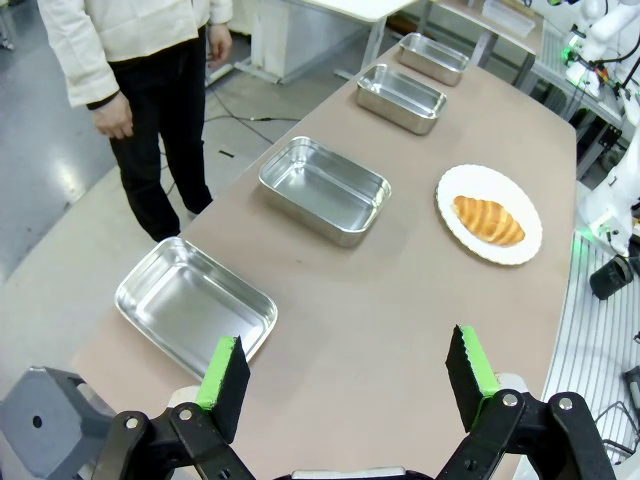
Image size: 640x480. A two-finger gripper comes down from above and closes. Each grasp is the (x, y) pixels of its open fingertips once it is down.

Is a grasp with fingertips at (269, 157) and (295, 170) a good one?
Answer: Yes

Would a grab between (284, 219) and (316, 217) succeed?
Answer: No

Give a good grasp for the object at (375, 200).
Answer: [[254, 207], [283, 189]]

